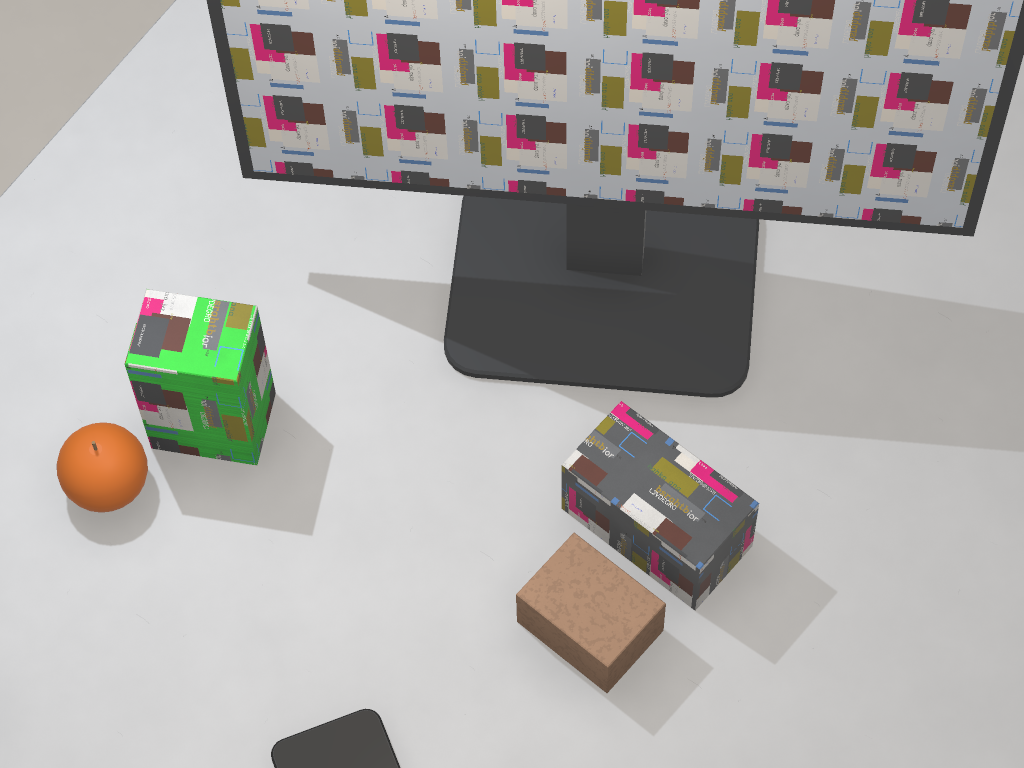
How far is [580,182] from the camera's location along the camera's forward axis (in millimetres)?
1756

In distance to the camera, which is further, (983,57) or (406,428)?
(406,428)

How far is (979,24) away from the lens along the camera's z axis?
1.552 meters

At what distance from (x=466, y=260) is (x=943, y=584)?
1.367 feet

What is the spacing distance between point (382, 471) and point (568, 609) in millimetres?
188

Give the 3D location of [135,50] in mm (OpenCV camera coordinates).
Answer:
(-290, -257, 1991)

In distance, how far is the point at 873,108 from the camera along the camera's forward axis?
1642 millimetres

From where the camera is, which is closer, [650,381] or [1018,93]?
[650,381]

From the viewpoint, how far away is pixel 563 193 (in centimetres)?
177.1

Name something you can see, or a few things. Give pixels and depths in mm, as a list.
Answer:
- monitor [624,149]: 1714 mm

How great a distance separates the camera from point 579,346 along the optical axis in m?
1.853

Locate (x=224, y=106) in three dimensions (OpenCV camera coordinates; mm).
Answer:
(-219, -211, 1966)

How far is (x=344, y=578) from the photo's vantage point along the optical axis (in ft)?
5.850

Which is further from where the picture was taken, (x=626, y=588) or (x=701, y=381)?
(x=701, y=381)

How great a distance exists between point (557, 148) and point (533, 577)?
0.287 meters

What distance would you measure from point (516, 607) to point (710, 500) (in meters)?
0.150

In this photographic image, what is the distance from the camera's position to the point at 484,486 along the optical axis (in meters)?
1.814

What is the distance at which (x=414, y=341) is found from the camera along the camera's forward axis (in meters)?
1.869
